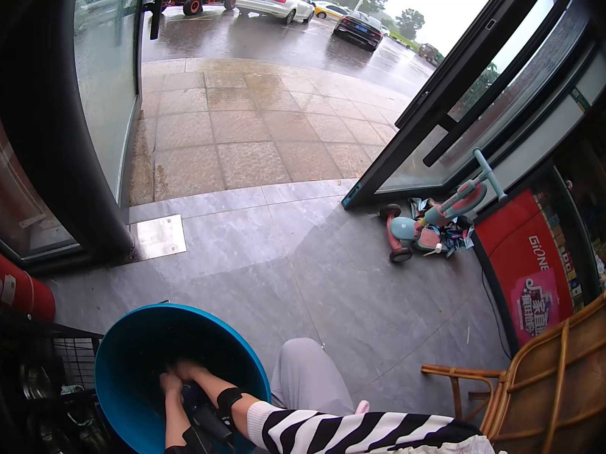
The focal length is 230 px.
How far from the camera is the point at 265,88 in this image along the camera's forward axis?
146.1 cm

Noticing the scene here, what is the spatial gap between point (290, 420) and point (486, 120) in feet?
7.42

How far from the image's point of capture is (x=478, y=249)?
1283 millimetres

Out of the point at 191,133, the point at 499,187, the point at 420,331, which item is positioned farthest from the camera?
the point at 191,133

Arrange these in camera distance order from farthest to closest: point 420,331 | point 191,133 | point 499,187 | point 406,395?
point 191,133 > point 420,331 > point 406,395 > point 499,187

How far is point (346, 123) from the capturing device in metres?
1.53

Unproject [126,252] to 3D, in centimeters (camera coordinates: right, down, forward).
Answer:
(-59.3, 8.5, 61.3)

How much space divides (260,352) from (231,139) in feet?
3.12

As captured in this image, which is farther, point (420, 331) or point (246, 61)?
point (246, 61)

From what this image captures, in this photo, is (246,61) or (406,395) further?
(246,61)

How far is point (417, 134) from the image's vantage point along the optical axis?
2.240ft

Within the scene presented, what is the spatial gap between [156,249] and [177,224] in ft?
0.39

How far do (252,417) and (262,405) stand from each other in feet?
0.07

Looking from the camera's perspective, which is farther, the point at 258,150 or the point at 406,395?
the point at 258,150

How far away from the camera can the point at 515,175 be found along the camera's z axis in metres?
1.17

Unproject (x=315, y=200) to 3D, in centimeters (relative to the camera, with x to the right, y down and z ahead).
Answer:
(5.5, -11.6, 102.2)

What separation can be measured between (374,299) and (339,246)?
263 millimetres

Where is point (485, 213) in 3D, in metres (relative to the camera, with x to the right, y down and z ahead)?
(1.453, -0.112, 1.426)

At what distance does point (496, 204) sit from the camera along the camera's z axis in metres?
1.38

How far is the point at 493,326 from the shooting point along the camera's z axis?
3.484 ft

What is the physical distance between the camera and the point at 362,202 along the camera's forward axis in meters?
1.04

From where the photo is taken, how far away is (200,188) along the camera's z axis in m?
0.87

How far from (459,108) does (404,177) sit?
666mm
